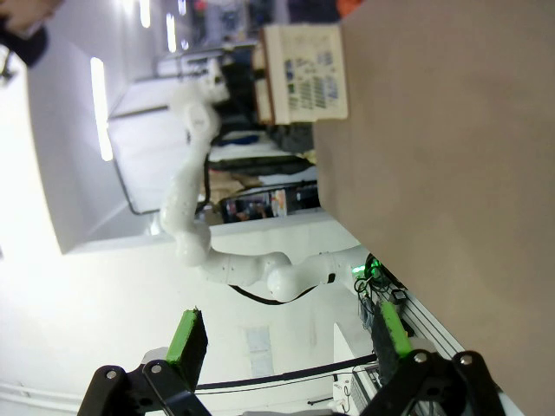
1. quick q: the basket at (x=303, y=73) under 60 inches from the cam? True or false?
True
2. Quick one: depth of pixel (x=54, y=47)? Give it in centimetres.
187.9 centimetres from the camera.
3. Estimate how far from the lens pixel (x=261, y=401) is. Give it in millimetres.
I'd estimate 2009 millimetres.
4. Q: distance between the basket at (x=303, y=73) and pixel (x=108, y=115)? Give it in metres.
My estimate is 2.041 metres.
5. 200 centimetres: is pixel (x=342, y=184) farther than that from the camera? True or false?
False
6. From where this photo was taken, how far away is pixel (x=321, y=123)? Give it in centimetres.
Roughly 104.4 centimetres.
